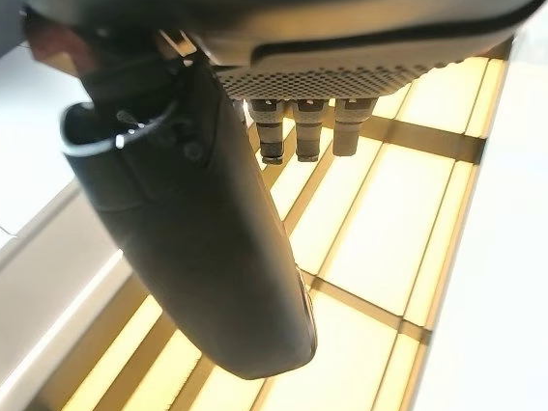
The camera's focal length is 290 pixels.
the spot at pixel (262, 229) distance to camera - 6.9 centimeters
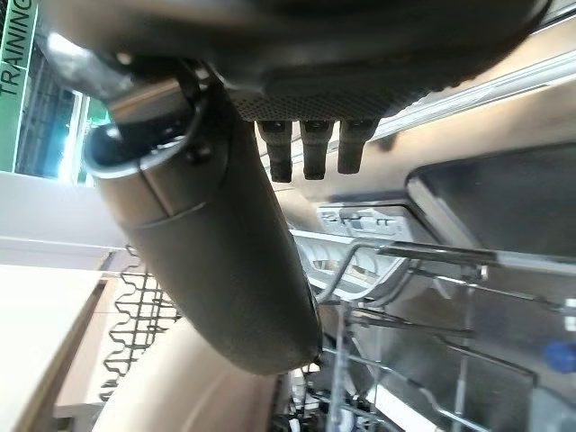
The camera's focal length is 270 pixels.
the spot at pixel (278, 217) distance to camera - 7.4 centimeters
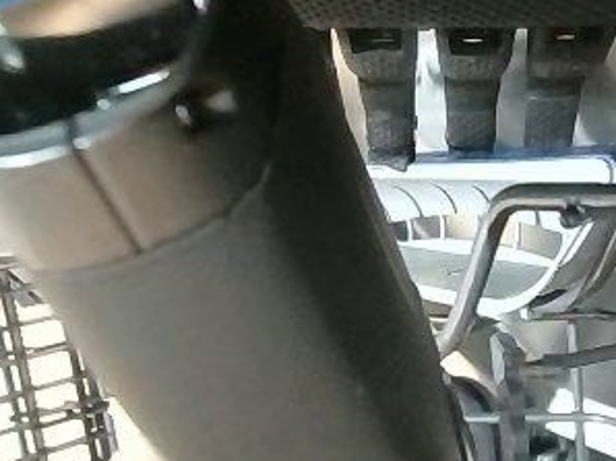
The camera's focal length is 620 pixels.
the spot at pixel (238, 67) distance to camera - 5.3 centimeters
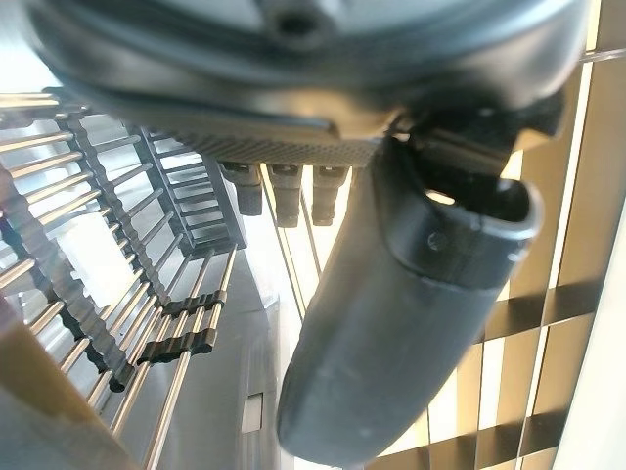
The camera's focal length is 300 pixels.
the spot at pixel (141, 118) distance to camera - 5.8 centimeters
